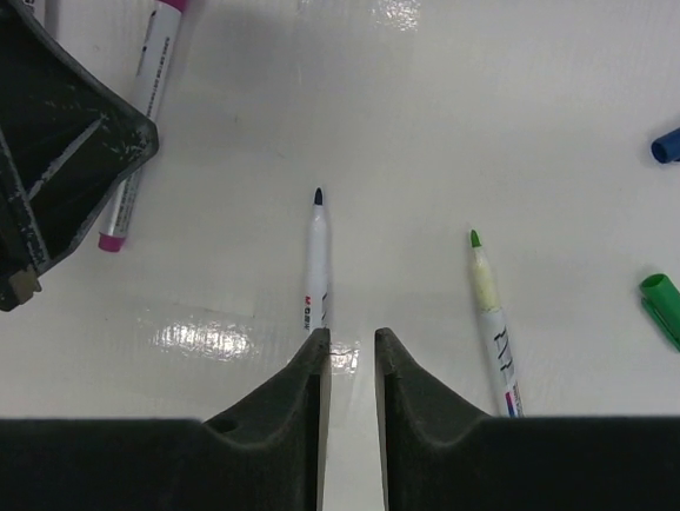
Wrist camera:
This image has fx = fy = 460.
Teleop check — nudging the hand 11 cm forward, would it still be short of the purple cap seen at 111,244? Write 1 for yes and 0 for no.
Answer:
0
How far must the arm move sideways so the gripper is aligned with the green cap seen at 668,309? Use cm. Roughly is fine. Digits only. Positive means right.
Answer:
14
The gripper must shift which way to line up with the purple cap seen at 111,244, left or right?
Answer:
left
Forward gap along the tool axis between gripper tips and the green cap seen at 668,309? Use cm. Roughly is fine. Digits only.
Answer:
3
